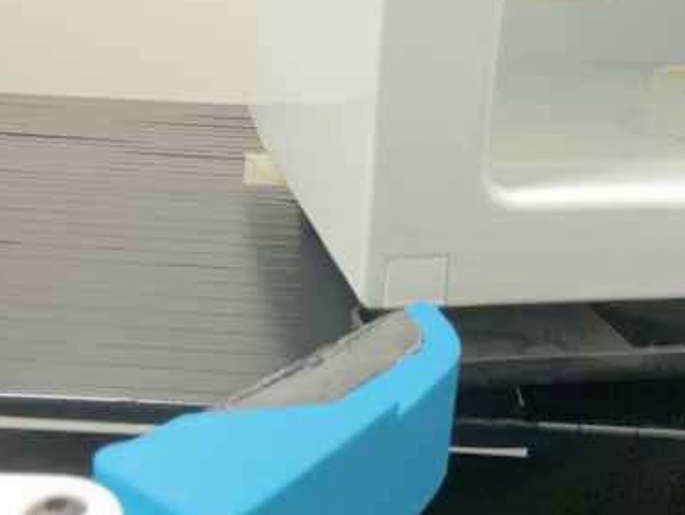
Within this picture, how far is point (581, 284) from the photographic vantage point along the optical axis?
25.3cm

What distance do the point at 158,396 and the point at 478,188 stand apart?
12.8cm

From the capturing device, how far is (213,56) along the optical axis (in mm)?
861

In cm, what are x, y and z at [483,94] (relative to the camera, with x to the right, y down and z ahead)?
(3.9, -4.5, 22.8)

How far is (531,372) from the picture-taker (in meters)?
0.253

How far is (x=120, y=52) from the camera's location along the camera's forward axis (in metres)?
0.859

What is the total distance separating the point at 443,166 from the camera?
0.766 ft

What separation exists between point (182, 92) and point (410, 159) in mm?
687

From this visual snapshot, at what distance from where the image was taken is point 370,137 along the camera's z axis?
229 millimetres

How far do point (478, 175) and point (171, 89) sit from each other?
692 mm

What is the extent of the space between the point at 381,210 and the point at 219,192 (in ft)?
0.911

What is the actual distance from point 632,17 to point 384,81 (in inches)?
12.76

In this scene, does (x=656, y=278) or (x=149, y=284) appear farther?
(x=149, y=284)

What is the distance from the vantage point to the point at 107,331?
1.056 ft

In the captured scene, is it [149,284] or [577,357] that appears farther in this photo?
[149,284]

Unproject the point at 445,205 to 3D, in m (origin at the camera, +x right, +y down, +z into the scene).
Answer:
(0.029, -0.015, 0.238)

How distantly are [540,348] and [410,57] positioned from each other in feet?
0.322

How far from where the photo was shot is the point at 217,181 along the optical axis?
525 mm

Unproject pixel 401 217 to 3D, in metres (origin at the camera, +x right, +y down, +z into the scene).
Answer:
(0.017, -0.011, 0.237)

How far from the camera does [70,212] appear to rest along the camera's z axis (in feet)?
1.486
